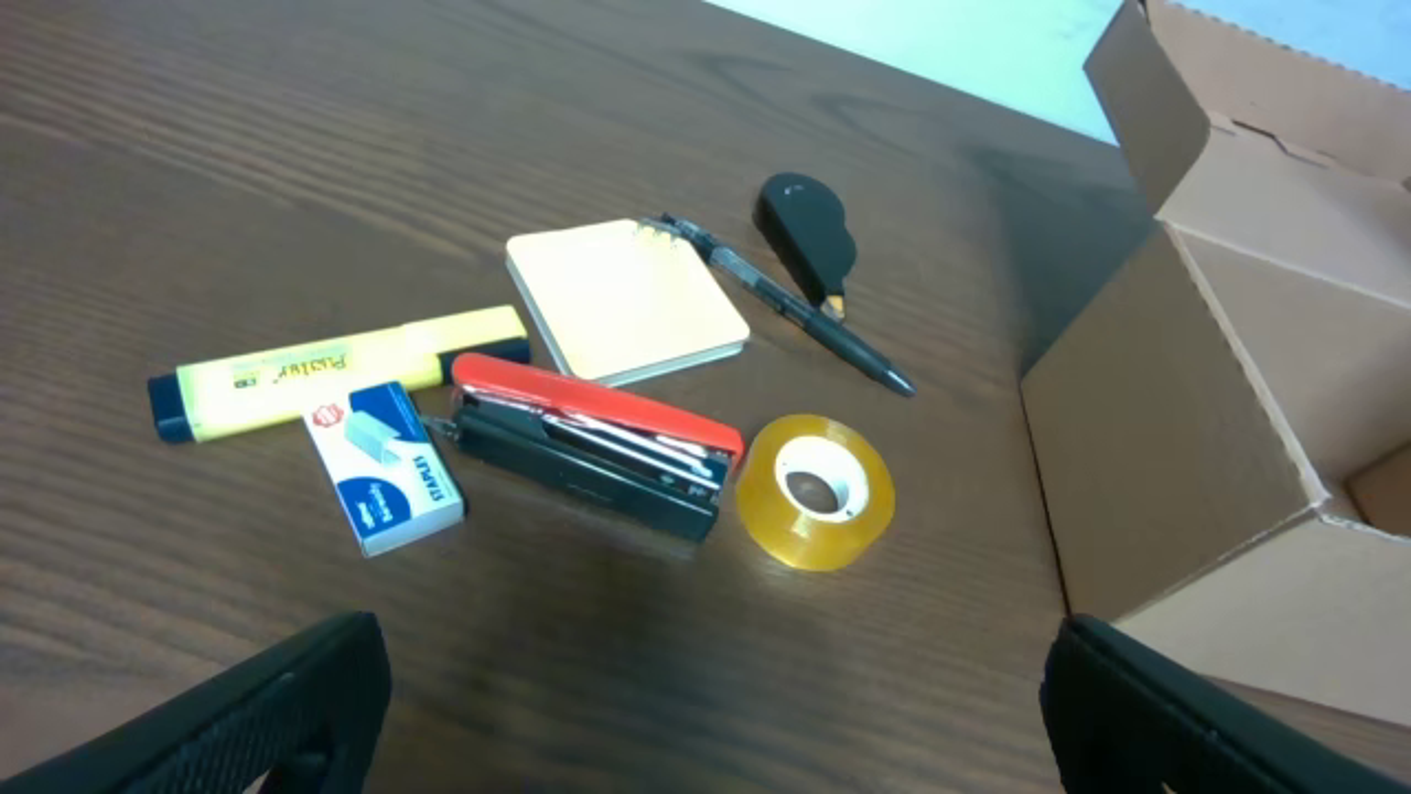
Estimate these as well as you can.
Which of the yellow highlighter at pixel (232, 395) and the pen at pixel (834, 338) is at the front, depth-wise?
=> The yellow highlighter
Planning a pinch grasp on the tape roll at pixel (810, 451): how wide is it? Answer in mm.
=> 53 millimetres
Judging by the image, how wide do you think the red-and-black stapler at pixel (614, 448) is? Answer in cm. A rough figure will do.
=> 4 centimetres
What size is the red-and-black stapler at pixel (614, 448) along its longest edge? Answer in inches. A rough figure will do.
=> 4 inches
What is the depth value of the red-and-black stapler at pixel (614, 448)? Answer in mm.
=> 242 millimetres
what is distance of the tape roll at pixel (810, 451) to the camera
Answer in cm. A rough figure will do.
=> 27 centimetres
